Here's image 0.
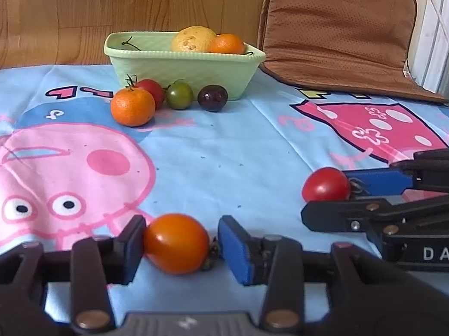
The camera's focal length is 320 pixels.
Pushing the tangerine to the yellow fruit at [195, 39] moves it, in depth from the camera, farther
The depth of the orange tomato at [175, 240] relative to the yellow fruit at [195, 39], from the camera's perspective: closer.
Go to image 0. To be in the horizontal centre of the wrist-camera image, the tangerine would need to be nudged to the right.
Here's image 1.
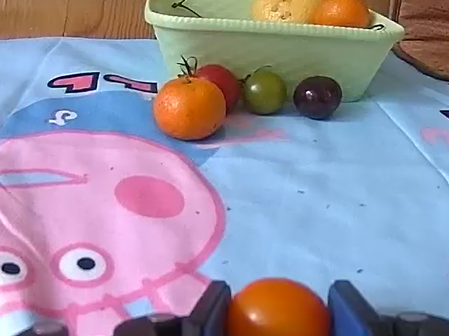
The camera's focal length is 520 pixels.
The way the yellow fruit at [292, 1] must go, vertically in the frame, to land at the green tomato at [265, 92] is down.
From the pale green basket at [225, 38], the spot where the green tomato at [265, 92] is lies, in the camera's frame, 2.3 centimetres to the right, 3.1 centimetres down and 0.8 centimetres forward.
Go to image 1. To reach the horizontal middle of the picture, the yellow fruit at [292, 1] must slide left.
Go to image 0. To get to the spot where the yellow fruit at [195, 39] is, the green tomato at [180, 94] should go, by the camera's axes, 1.7 centimetres to the right, 9.1 centimetres up and 9.3 centimetres forward.
